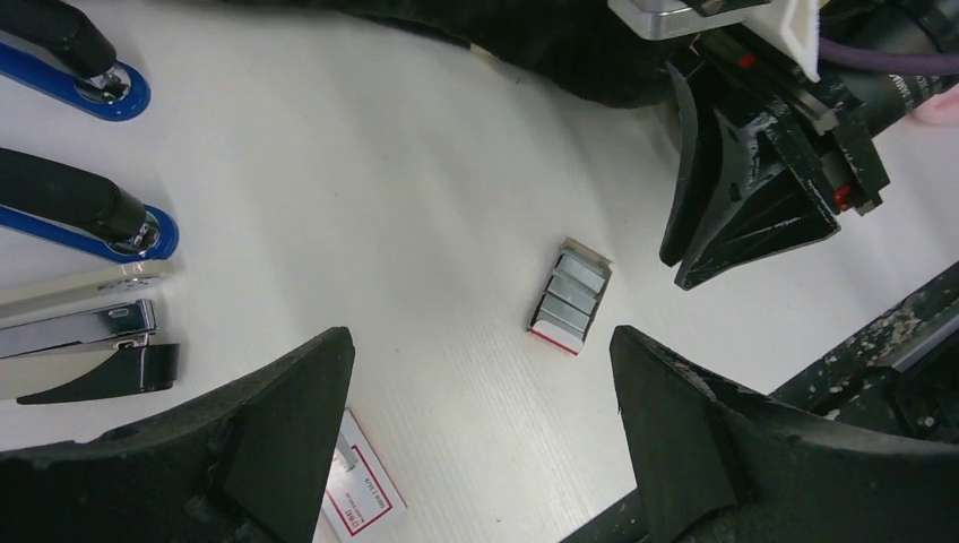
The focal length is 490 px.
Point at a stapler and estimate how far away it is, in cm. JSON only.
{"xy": [78, 356], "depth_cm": 24.0}
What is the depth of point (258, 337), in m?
0.289
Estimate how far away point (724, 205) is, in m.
0.221
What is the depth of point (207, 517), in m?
0.070
